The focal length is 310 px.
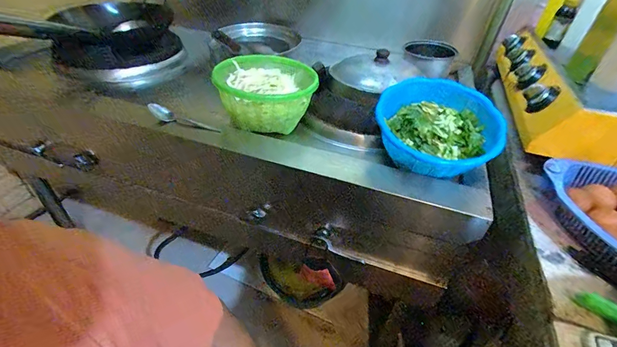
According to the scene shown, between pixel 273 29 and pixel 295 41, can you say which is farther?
pixel 273 29

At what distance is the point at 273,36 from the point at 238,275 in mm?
926

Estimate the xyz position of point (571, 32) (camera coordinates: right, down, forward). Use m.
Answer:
(0.537, -0.288, 0.635)

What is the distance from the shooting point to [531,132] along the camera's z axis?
0.56m

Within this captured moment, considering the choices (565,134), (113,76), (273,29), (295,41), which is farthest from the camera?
(273,29)

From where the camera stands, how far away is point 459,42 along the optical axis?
173.9 cm

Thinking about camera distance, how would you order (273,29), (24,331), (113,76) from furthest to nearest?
(273,29) > (113,76) > (24,331)

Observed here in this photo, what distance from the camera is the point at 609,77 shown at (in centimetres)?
49.4

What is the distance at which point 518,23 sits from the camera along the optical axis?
0.89 m

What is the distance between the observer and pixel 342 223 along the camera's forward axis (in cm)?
70.7

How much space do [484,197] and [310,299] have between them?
2.539 feet

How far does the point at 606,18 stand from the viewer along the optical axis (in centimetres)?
53.5

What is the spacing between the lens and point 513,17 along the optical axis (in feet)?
2.92

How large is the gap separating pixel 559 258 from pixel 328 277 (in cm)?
45.0

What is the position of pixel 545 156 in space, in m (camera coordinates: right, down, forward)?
(0.412, -0.030, 0.542)

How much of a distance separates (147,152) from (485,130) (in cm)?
70.4

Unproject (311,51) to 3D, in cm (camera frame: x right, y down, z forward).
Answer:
(1.1, -45.1, 114.6)

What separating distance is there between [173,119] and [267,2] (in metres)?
0.83

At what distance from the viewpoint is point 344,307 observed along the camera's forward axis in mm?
1161

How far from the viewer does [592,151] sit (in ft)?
1.70

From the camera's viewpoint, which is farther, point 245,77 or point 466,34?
point 466,34

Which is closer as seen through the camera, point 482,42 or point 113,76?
point 113,76

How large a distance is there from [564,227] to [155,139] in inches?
29.80
